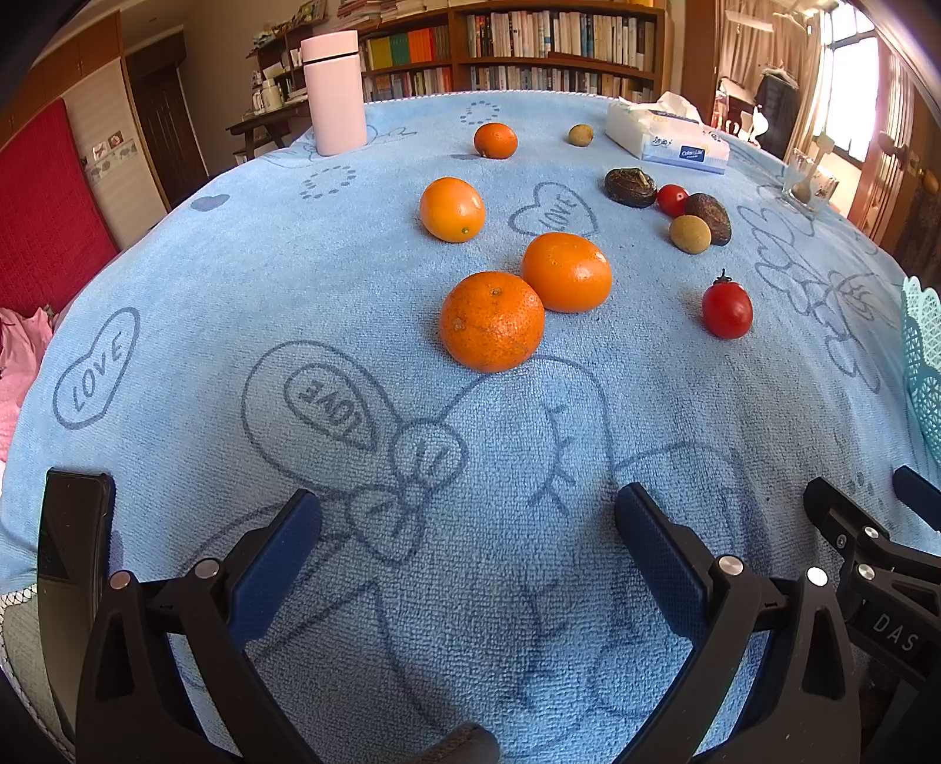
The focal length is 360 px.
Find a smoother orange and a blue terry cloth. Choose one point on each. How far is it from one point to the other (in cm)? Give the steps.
Smoother orange: at (491, 322), depth ≈ 12.1 cm
Blue terry cloth: at (259, 351), depth ≈ 14.6 cm
Gap in the image plane ≈ 10.4 cm
Depth gap = 14.6 − 12.1 = 2.5 cm
Straight-line distance = √(gap in the image plane² + depth gap²) = √(10.4² + 2.5²) = 10.7 cm
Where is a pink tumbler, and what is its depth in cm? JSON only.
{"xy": [331, 115], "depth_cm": 29.9}
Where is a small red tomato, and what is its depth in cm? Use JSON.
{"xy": [727, 306], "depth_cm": 13.4}
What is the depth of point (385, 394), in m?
0.135
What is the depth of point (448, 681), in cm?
7.5
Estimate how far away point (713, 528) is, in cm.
9.5
